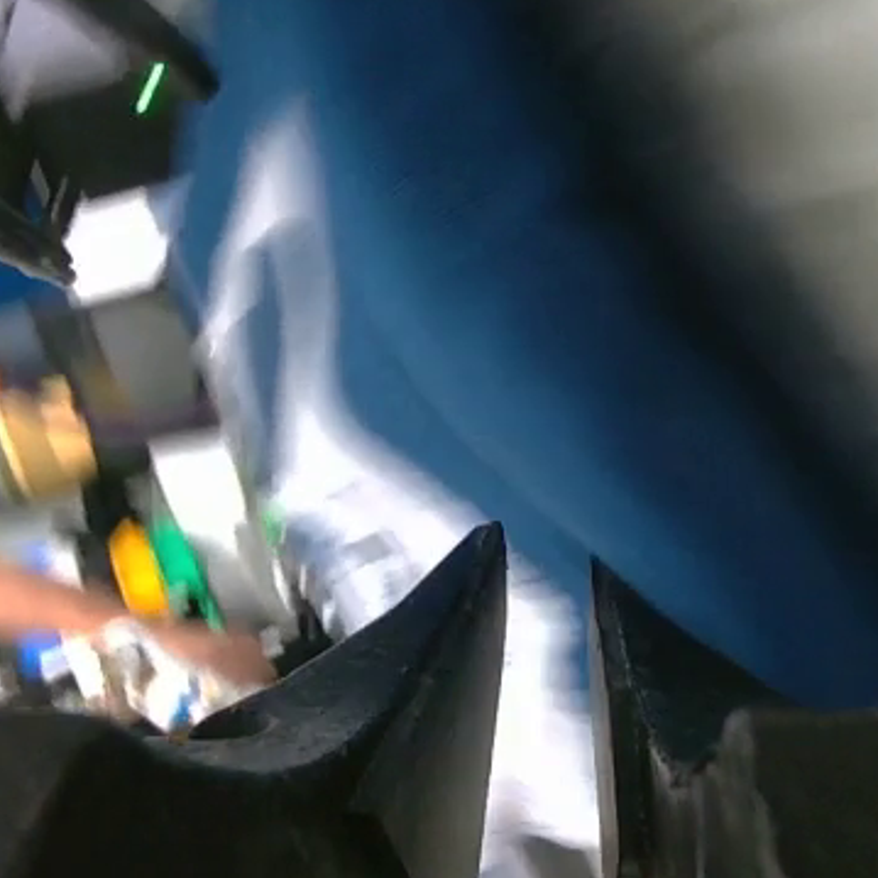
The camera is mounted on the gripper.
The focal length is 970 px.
Input: whats the distance to the navy cloth @ (514, 358) from the gripper fingers
(Unit: inches) Tell me briefly.
Output: 1.2 inches from the fingertips.
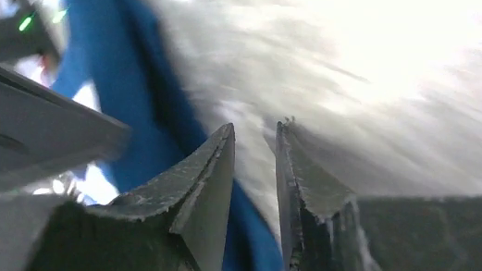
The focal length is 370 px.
Input: whats the distance to the navy cloth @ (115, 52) from the gripper fingers
(Unit: inches) Tell me briefly.
Output: 3.7 inches from the fingertips.
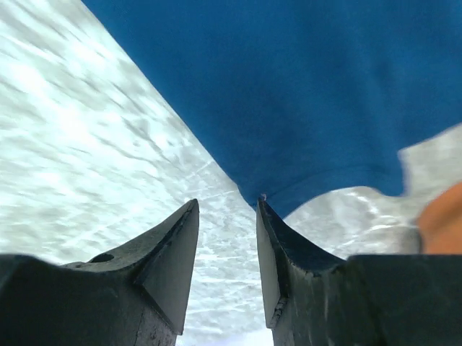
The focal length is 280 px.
Input: whats the distance to the navy cloth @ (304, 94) from the gripper fingers
(Unit: inches) Tell me briefly.
Output: 3.0 inches from the fingertips.
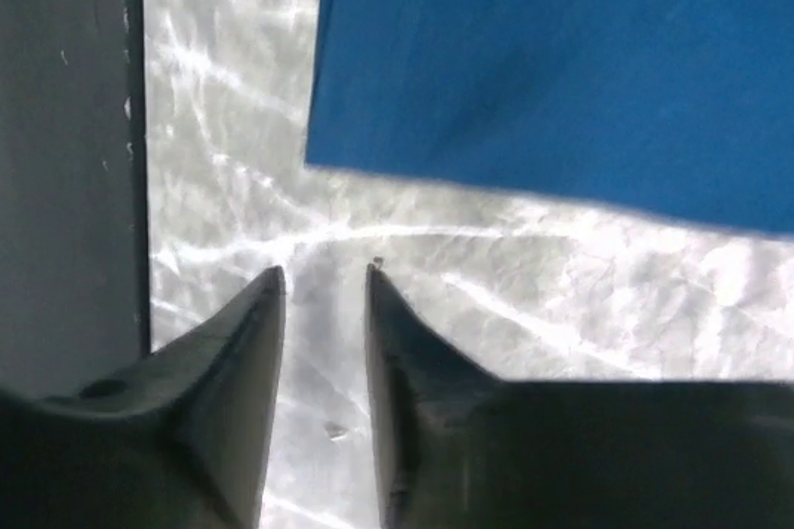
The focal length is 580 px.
Input: whats the distance to the navy cloth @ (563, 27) from the gripper fingers
(Unit: inches) Tell me briefly.
Output: 4.1 inches from the fingertips.
